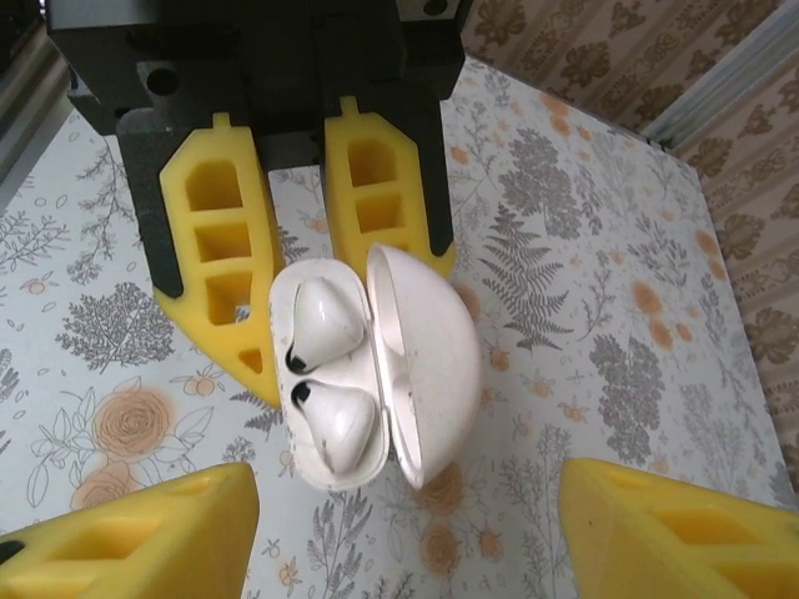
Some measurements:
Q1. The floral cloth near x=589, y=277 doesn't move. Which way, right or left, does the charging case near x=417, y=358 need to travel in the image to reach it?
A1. Right.

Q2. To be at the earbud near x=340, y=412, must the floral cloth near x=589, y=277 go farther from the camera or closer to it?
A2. Closer.

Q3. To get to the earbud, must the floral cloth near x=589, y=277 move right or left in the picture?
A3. Left.

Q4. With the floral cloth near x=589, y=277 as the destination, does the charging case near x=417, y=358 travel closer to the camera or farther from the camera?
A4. Farther.

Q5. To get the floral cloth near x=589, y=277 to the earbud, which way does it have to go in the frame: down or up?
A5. Down.

